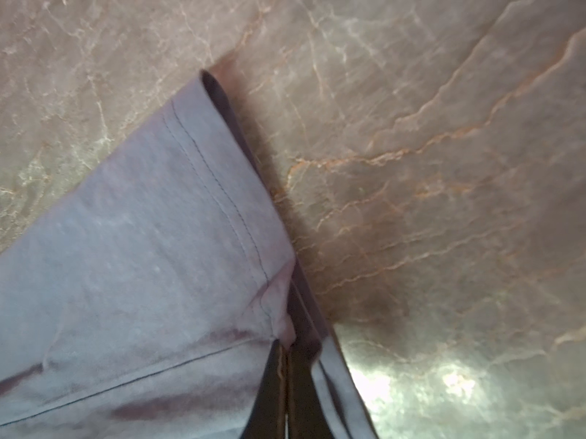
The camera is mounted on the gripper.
Input: Give me the depth of the stitched hem at (225,198). Give it in mm.
Output: Roughly 114 mm
Input: how far behind the point at (467,132), depth-wise, is the point at (202,357), in mm?
Output: Roughly 28 mm
Input: Tell me how far into the scene the point at (48,284) sits, measured from the camera. Give it in mm.
Output: Roughly 144 mm
